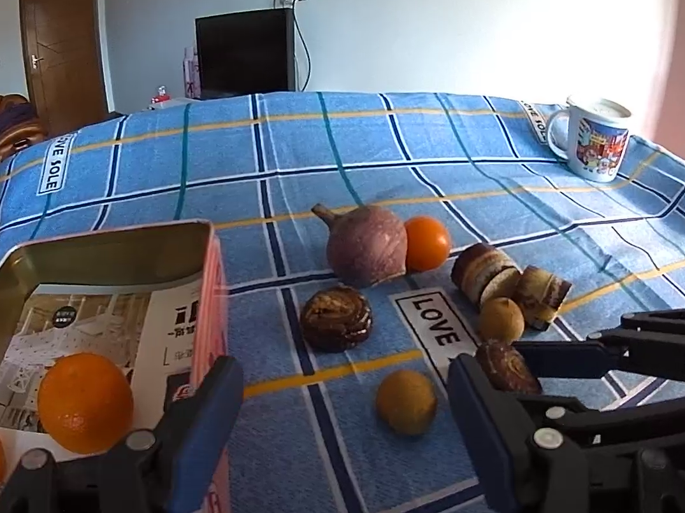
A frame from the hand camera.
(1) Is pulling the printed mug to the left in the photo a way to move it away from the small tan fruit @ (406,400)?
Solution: No.
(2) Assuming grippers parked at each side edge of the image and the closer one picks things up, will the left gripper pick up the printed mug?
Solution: No.
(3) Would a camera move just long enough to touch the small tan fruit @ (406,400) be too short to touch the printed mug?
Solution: Yes.
